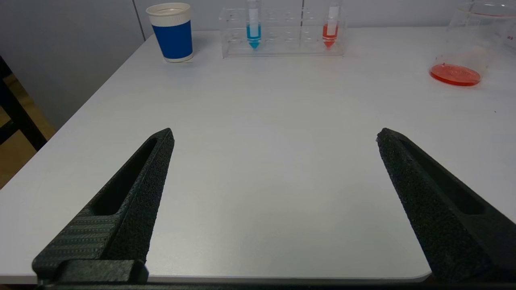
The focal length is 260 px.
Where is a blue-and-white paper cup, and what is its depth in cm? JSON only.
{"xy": [169, 14], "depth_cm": 44.4}
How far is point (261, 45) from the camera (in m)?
0.518
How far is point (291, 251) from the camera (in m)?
0.215
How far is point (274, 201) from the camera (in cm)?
25.3
